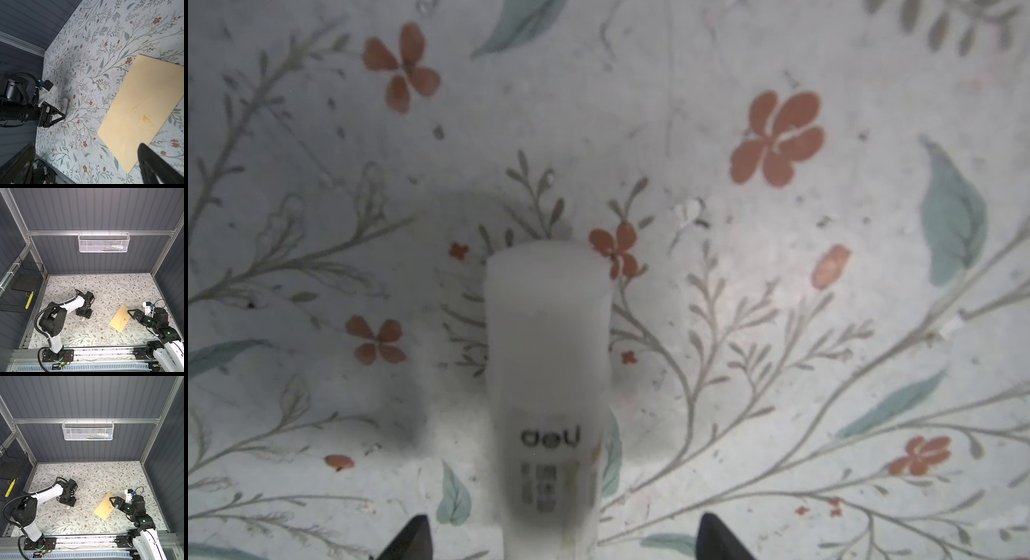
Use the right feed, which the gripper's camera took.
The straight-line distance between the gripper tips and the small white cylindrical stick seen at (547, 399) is 4.3 cm.
